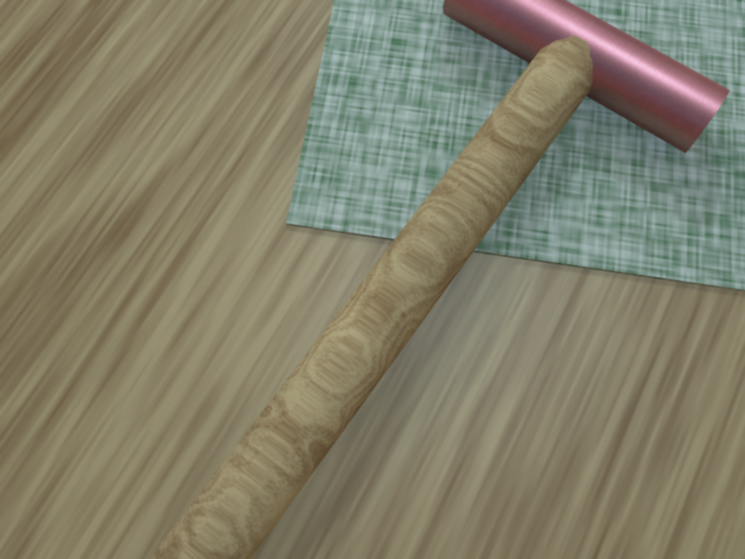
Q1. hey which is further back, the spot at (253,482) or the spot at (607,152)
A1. The spot at (607,152)

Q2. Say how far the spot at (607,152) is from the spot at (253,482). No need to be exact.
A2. About 18cm

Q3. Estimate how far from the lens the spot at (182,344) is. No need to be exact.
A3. About 26cm

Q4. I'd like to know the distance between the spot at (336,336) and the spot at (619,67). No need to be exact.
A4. About 14cm

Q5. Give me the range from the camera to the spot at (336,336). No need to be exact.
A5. About 23cm

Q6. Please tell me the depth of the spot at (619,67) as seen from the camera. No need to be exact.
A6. About 27cm

